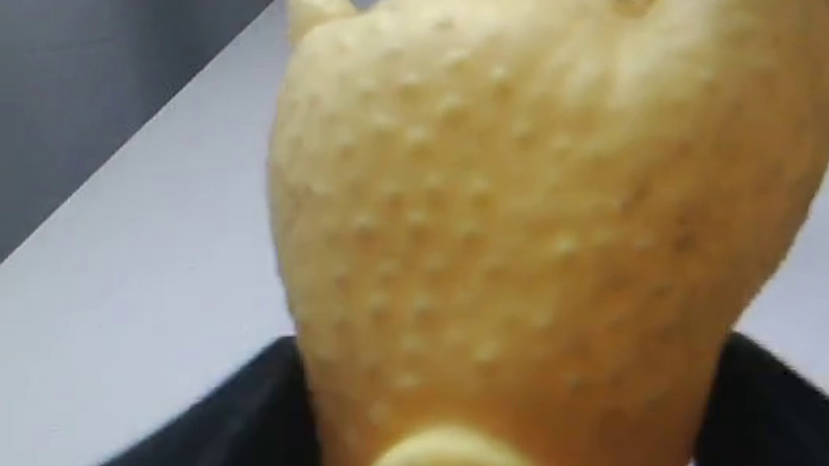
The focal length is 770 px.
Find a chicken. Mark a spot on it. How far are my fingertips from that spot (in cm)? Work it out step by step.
Where the fingertips would meet: pixel (513, 420), depth ≈ 12.0 cm
Chicken: pixel (542, 180), depth ≈ 8.6 cm
Ahead = object depth - fingertip depth = 8.6 - 12.0 = -3.4 cm
Right of the fingertips ≈ 0.3 cm
Down from the fingertips ≈ -3.5 cm
Total distance = √(ahead² + right² + down²) = √((-3.4)² + 0.3² + (-3.5)²) = 4.9 cm
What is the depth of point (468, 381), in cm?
8.5
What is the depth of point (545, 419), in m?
0.08
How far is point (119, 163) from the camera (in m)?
0.64
